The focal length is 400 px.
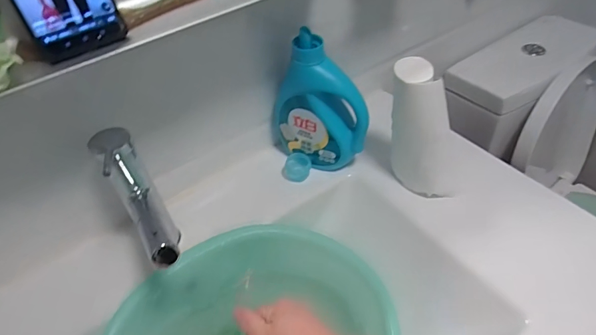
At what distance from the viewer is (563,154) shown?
1134mm

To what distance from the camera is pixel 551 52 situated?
0.88 m

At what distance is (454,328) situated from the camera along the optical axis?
0.54 metres

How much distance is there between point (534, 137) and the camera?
826 millimetres

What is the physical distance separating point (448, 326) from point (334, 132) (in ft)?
1.03

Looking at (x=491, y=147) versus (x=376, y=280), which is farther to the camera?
(x=491, y=147)

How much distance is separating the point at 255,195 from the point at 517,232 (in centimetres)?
40.0

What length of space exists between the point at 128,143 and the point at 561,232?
56.1 cm

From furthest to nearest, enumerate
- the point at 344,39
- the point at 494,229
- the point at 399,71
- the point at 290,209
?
the point at 344,39 > the point at 290,209 > the point at 494,229 > the point at 399,71

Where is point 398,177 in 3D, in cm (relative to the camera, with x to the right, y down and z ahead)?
(16.1, 1.6, 64.0)

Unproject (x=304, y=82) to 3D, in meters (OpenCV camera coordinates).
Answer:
(0.009, -0.120, 0.563)

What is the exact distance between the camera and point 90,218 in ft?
1.89

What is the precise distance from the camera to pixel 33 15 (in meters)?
0.35

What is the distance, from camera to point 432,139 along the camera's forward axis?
0.54m

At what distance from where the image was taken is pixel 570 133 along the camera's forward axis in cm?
108.8

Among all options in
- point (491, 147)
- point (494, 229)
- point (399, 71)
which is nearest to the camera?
point (399, 71)

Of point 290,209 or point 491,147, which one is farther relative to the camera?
point 491,147

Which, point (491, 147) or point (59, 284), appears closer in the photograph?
point (59, 284)

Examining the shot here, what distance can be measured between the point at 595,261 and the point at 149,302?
22.70 inches

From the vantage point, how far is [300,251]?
574 mm

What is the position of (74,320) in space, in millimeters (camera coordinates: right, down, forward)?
(-297, 203, 533)

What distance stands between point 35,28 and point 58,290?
0.37 m

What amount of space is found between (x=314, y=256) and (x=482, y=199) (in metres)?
0.26
